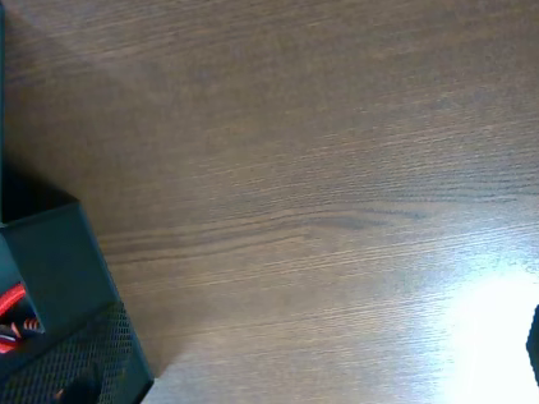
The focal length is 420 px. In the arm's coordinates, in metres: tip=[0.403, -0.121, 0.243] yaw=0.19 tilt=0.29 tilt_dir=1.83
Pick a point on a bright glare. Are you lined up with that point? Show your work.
Bright glare: pixel (500, 315)
Spot straight below the gripper: (337, 172)
Offset right in the picture ~ 0.143 m
Offset up in the picture ~ -0.125 m
Picture right, in the arm's axes = (cos(yaw), sin(yaw)) = (cos(0.19), sin(0.19)) = (0.982, 0.189)
Picture up, in the arm's axes = (-sin(yaw), cos(yaw)) = (-0.189, 0.982)
Move = offset right * picture right + offset up * picture up = 0.143 * (0.982, 0.189) + (-0.125) * (-0.189, 0.982) = (0.164, -0.096) m
Target = tip + move = (0.403, -0.121) + (0.164, -0.096) = (0.567, -0.217) m
Distance to move = sqrt(0.164**2 + (-0.096)**2) = 0.190 m
Lined up (within 0.02 m)? 0.190 >= 0.02, so no
